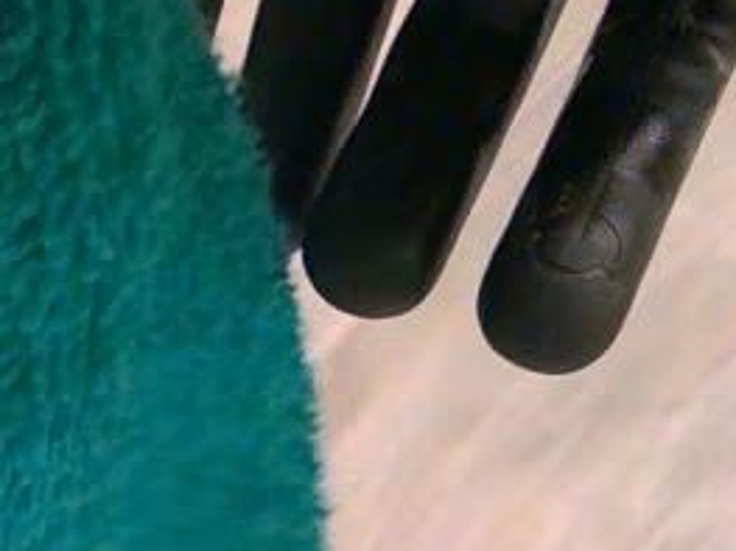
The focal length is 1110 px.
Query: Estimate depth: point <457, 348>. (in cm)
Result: Roughly 64.9cm
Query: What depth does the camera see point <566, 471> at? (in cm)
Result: Roughly 62.0cm
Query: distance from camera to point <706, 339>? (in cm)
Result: Roughly 60.1cm
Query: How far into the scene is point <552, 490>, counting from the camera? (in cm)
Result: Roughly 62.2cm
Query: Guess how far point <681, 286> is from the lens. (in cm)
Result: Roughly 60.8cm
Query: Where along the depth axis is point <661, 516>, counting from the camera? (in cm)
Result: Roughly 60.0cm
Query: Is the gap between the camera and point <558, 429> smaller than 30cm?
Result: No
